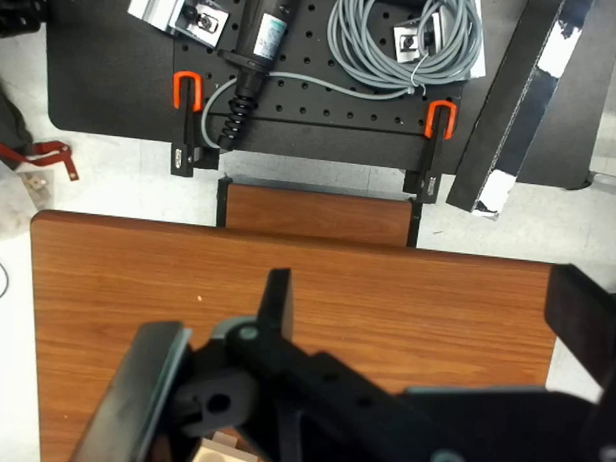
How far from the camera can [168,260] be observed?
0.529m

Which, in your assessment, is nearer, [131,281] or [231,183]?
[131,281]

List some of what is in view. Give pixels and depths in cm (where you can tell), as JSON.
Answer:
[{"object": "black perforated bench", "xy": [316, 109], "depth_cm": 50.8}, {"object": "pale wooden block", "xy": [221, 452]}, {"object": "coiled grey cable", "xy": [348, 43]}]

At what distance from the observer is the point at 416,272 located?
1.676 ft

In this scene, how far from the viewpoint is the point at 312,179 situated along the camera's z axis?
123.9 centimetres

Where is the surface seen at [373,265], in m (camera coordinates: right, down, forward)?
(0.072, 0.038, 0.513)

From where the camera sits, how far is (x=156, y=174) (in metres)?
1.301

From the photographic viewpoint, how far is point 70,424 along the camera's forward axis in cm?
58.9

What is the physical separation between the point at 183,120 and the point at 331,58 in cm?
16.9

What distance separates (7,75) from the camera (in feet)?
4.064

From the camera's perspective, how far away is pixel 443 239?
49.81 inches

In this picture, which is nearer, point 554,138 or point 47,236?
point 554,138

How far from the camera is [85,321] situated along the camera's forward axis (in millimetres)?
554

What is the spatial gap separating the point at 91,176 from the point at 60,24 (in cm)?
86.1

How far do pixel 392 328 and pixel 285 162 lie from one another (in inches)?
30.58

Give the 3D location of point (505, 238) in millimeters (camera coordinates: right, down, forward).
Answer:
(539, 20, 1252)

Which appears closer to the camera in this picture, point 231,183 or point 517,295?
point 517,295

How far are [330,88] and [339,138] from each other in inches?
2.09
